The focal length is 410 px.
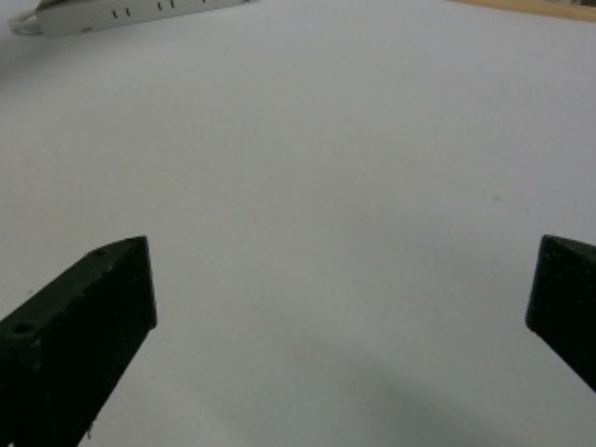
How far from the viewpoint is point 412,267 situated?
171 millimetres

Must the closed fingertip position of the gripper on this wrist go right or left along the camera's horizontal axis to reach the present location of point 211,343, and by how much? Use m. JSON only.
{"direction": "left", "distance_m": 0.043}

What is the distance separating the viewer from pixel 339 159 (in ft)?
0.739

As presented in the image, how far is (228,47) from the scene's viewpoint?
0.342 meters

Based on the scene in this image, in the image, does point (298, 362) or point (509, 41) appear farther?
point (509, 41)

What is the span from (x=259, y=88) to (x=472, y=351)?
22.1cm

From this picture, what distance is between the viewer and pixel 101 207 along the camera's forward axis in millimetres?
215

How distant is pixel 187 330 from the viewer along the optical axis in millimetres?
160

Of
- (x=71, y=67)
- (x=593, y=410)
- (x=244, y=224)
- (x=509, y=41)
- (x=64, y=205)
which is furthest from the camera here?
(x=71, y=67)

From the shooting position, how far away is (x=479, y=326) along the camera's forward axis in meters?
0.150

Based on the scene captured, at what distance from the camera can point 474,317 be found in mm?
153

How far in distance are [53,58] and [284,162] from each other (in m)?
0.271

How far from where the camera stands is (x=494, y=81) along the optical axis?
26.8 centimetres

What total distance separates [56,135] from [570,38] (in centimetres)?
37.7

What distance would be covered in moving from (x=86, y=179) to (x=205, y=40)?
0.189m

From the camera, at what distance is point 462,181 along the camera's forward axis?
0.205 m

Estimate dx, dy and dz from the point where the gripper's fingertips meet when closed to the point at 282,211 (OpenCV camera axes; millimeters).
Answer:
(-18, -15, 89)

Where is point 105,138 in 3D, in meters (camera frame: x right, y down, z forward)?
(-0.124, -0.055, 0.261)

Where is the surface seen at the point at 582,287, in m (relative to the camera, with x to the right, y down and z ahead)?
(0.057, 0.013, 0.080)

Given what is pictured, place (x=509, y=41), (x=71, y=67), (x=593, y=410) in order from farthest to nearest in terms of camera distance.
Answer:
(x=71, y=67) → (x=509, y=41) → (x=593, y=410)

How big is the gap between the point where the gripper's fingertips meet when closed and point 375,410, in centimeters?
6.0

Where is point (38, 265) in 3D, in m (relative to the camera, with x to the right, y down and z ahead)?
(-0.123, 0.020, 0.191)

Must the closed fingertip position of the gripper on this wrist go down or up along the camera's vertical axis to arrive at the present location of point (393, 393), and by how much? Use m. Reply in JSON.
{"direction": "down", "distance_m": 0.049}

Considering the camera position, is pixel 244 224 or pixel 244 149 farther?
pixel 244 149

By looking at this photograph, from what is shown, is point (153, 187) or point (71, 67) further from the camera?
point (71, 67)

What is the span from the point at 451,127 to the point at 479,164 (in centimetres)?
3.6

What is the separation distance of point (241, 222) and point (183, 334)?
0.202ft
